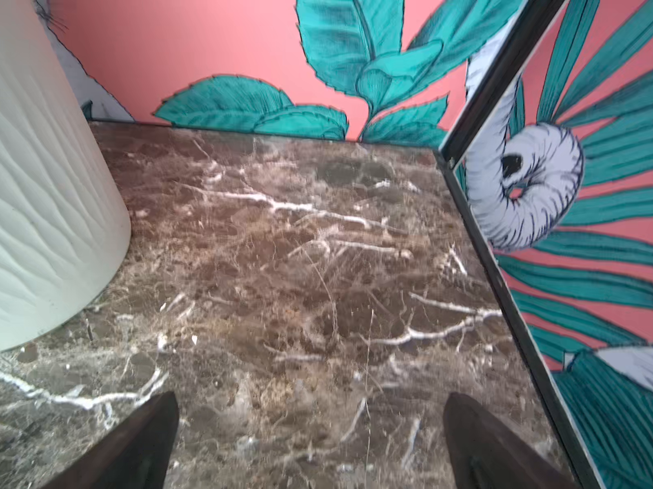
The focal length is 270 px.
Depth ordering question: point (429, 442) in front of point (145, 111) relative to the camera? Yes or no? yes
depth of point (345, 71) ~445 mm
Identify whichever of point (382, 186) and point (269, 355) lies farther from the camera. point (382, 186)
